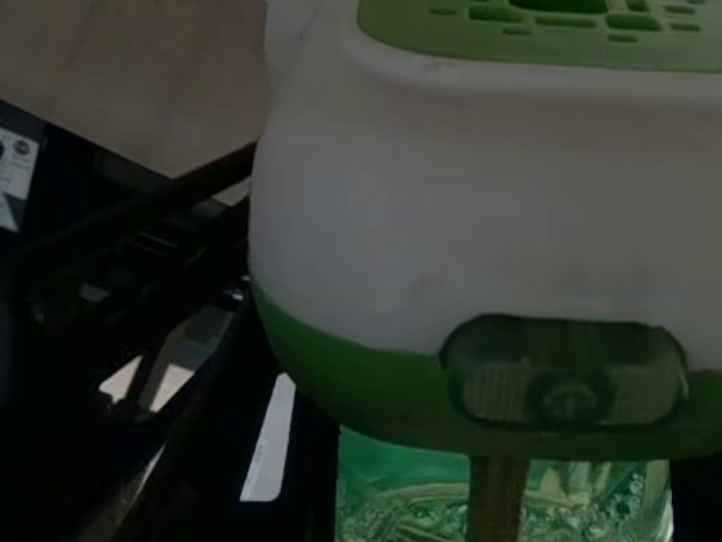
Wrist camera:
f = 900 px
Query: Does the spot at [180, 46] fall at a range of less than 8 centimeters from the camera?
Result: no
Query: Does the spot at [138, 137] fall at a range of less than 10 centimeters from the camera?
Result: no
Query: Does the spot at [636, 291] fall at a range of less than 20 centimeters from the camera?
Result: yes
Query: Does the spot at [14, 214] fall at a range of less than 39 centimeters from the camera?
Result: no
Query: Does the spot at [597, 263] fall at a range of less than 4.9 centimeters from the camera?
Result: no
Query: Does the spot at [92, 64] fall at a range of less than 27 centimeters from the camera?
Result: yes
